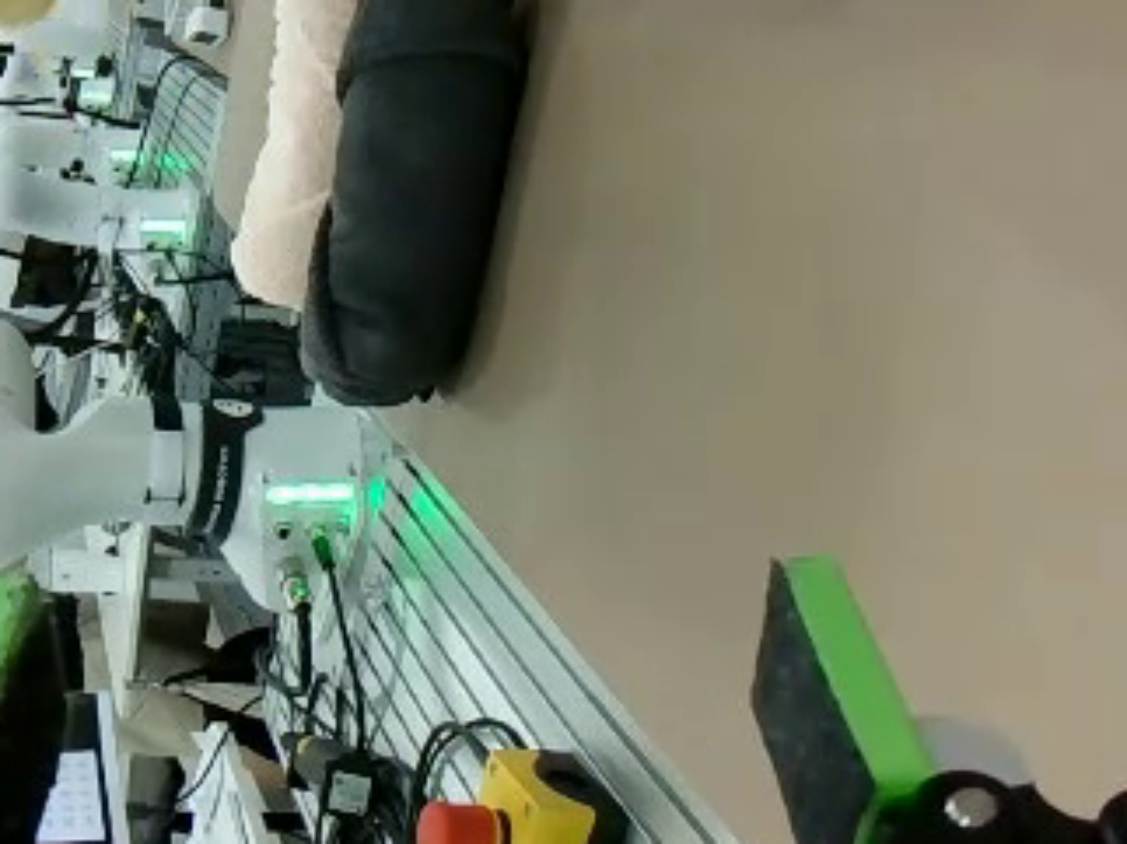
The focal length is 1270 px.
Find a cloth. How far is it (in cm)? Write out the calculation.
Pixel: (432, 85)
Edges: (337, 157), (502, 189)
Size in pixels = sqrt((502 - 337)^2 + (189 - 157)^2) = 168 px
Actual size: about 7.5 cm
Distance from the camera = focal length * actual size / size in pixels = 1270 * 7.5 / 168 = 56.7 cm
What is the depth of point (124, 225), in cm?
238.8
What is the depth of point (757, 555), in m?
0.361
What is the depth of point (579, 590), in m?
0.458
